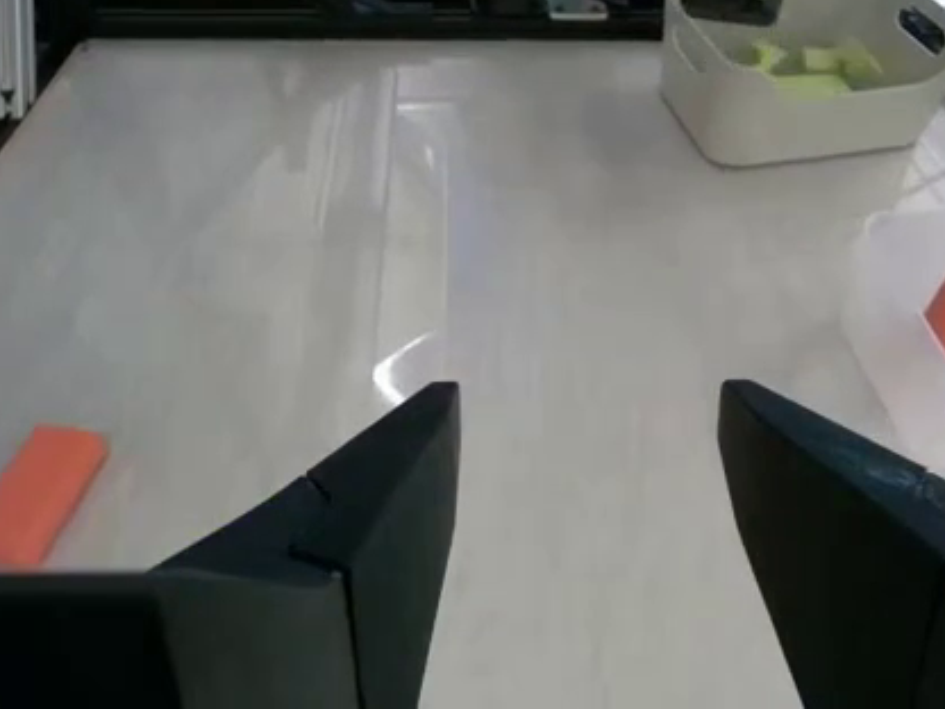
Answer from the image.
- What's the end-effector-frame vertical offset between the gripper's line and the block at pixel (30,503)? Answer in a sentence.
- In end-effector coordinates, the vertical delta from the gripper's pointing axis to the block at pixel (30,503) is 13.7 centimetres down.
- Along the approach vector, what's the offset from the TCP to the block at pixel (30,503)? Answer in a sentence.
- To be level with the block at pixel (30,503), the gripper must still advance 16.3 centimetres.
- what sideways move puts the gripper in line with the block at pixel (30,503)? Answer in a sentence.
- In the left-right direction, the block at pixel (30,503) is displaced from the claw by 22.6 centimetres to the left.
